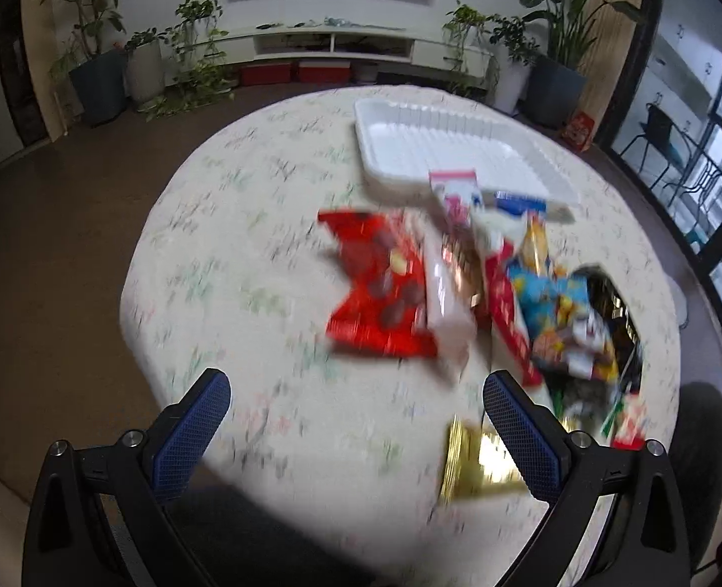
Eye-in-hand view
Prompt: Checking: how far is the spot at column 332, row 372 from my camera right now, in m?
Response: The spot at column 332, row 372 sits about 0.174 m away.

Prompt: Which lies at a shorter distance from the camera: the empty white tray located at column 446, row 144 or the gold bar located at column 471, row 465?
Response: The gold bar is the nearer one.

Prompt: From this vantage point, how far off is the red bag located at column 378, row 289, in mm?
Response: 177 mm from the camera.

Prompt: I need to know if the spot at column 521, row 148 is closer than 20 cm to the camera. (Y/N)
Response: N

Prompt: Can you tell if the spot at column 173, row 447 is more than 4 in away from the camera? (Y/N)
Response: N

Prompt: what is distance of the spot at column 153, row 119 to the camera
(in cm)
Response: Around 132.4 cm.

